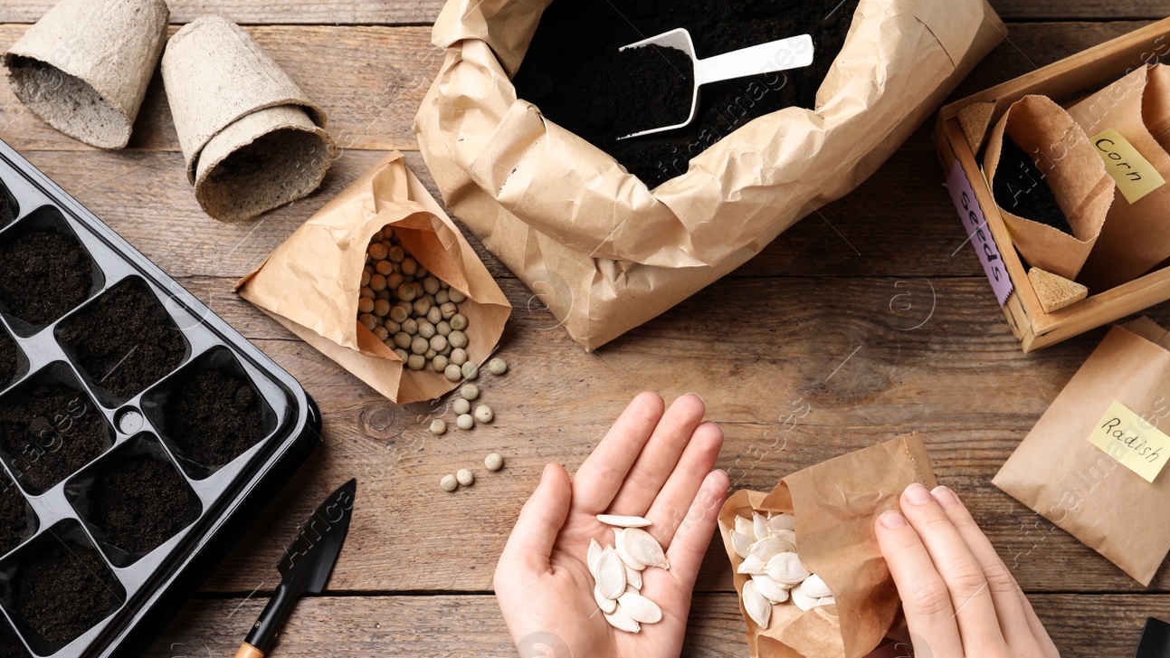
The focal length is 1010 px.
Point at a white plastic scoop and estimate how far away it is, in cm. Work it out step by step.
Location: (728, 63)
Edges: (619, 138), (813, 46)
Size in pixels = √((813 - 619)² + (138 - 46)²) = 215 px
Real size ≈ 11.0 cm
Depth = focal length · real size / size in pixels = 1010 · 11.0 / 215 = 51.7 cm
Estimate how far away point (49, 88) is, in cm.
55.1
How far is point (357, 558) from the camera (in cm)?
54.7
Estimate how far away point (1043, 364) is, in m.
0.567
